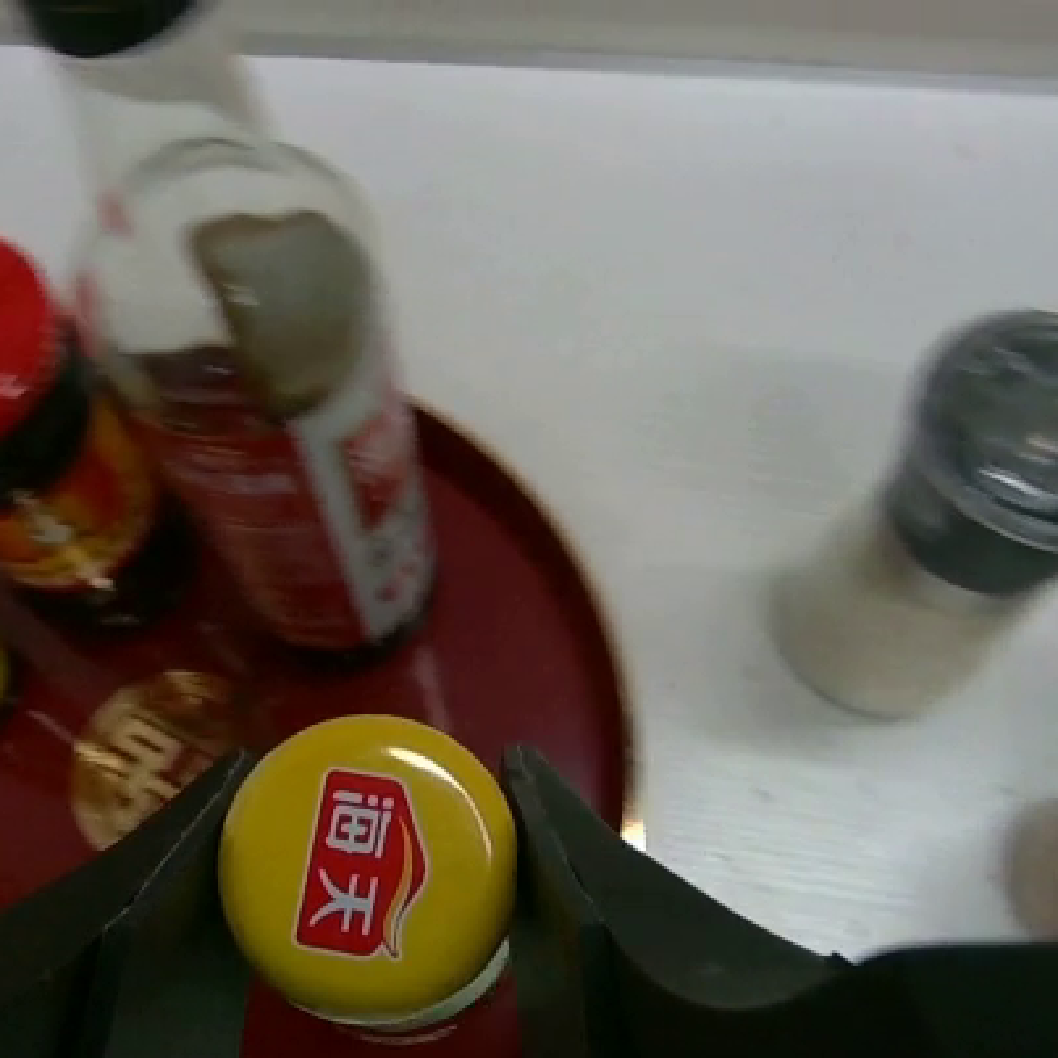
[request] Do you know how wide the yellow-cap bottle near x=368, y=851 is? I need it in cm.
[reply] 3.2 centimetres
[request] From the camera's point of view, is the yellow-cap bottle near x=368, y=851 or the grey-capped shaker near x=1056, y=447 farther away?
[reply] the grey-capped shaker
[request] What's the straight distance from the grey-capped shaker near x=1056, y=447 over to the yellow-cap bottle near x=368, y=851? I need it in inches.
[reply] 7.7 inches
